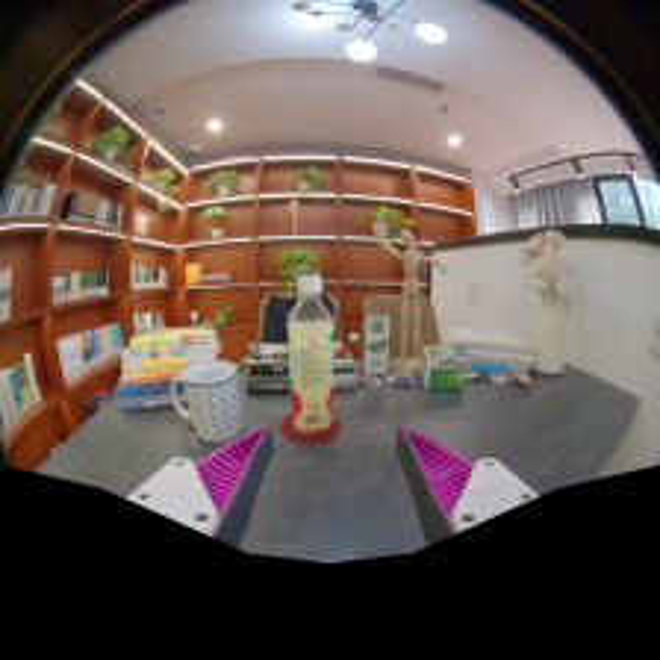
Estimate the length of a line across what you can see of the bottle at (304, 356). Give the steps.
Real size ≈ 5.4 cm
Endpoints: (288, 357), (330, 355)
Size in the image = √((330 − 288)² + (357 − 355)²) = 42 px
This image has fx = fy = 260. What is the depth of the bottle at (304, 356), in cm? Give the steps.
Distance = focal length × real size ÷ size in the image = 260 × 5.4 ÷ 42 = 33.4 cm
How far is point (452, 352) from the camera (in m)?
0.47
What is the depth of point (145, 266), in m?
1.83
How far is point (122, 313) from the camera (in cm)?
138.8
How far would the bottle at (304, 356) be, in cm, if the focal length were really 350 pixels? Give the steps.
Distance = focal length × real size ÷ size in the image = 350 × 5.4 ÷ 42 = 45.0 cm
